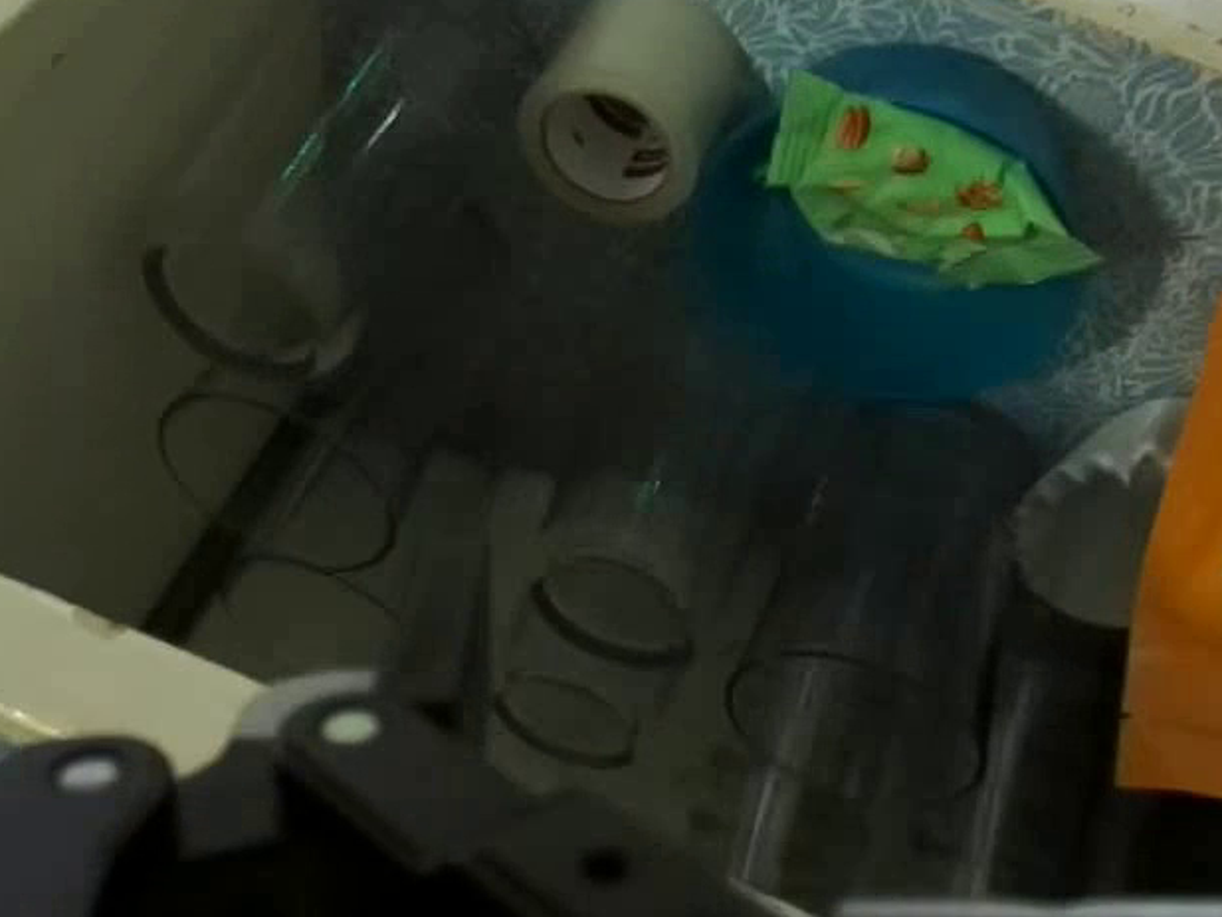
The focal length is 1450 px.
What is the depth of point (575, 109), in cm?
44.3
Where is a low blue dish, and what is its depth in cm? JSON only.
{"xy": [850, 317], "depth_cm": 46.4}
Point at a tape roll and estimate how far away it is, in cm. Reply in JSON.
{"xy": [646, 84], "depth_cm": 42.7}
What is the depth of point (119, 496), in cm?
47.8
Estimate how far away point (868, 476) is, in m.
0.504
